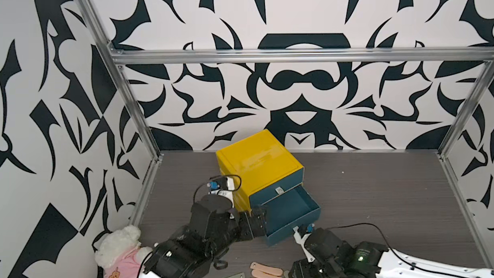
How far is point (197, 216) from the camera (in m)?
0.51
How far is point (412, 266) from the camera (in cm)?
52.3
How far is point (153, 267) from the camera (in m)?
0.49
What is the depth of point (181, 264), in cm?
48.4
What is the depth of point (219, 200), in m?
0.56
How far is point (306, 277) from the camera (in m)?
0.70
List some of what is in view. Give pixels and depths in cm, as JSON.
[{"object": "pink folding knife top", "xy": [265, 267], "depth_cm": 91.7}, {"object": "yellow teal drawer cabinet", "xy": [272, 179], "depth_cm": 85.5}]
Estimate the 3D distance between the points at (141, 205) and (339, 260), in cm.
83.0
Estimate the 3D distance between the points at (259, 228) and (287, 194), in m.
0.28
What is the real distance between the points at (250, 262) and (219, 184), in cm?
38.0
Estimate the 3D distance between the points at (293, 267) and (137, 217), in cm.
66.5
